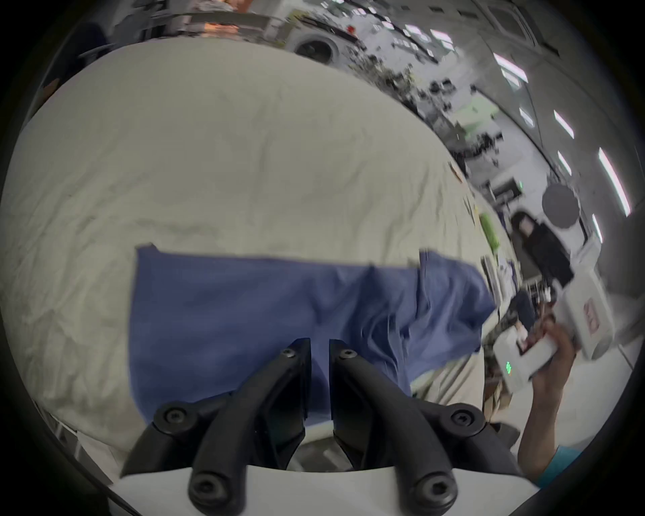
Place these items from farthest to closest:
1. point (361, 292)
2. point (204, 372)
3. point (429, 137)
point (429, 137), point (361, 292), point (204, 372)

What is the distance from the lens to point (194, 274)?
0.393 feet

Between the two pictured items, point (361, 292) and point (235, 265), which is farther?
point (361, 292)

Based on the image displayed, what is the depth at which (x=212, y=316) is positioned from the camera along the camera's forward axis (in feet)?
0.386

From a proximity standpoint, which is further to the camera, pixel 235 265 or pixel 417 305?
pixel 417 305

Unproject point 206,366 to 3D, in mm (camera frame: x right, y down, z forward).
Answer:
(-83, 77, 104)

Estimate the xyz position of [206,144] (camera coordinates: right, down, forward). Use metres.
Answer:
(-0.128, -0.126, 0.160)

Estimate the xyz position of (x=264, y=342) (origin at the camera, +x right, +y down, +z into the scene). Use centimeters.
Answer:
(-4.4, 6.3, 12.9)

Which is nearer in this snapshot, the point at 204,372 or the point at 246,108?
the point at 204,372

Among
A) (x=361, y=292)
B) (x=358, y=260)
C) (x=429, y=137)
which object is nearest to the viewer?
(x=361, y=292)

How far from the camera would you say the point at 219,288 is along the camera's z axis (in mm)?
127

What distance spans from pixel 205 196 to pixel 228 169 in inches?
1.64

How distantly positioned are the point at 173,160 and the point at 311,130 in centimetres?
20.3

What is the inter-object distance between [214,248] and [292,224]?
0.249 feet

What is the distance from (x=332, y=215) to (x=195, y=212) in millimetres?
141

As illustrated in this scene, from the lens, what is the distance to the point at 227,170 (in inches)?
6.44

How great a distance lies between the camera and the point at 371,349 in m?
0.125

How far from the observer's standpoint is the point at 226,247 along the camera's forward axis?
142 millimetres

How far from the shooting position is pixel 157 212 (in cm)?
11.7

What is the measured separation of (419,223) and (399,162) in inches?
6.23

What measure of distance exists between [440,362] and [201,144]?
0.379 meters

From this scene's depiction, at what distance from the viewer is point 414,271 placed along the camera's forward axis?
0.210 m

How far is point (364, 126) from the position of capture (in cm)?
35.3
